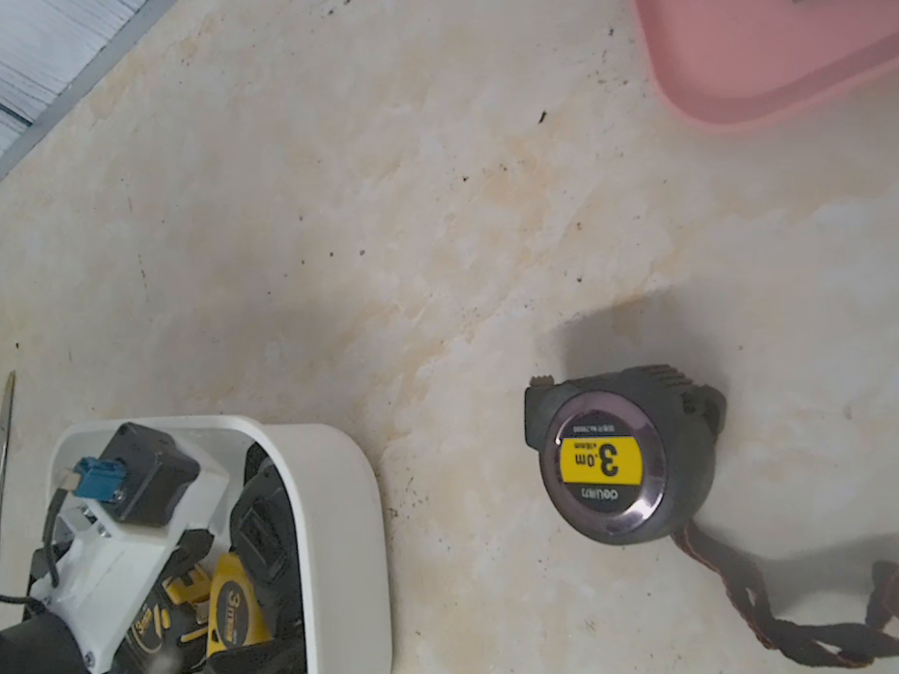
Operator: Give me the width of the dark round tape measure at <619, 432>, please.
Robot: 0.063 meters
